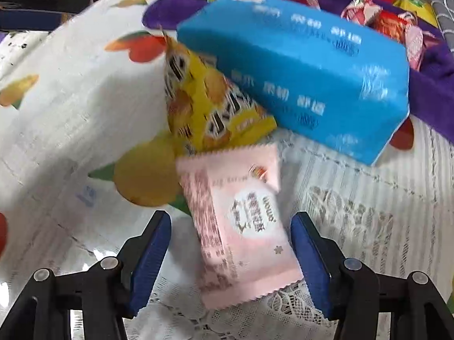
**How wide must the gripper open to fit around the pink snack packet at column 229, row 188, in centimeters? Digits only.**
3.9

